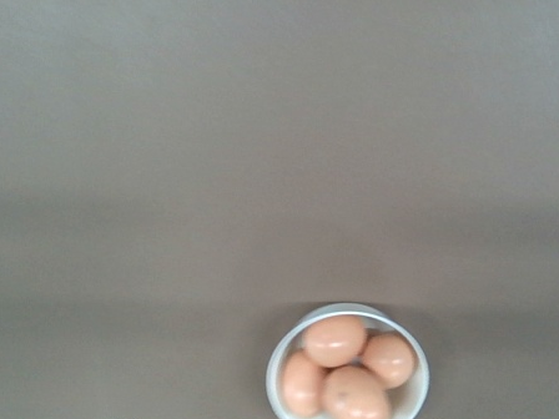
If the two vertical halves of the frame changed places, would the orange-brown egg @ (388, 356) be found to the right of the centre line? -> No
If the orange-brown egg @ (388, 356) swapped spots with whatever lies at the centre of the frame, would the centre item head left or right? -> Right
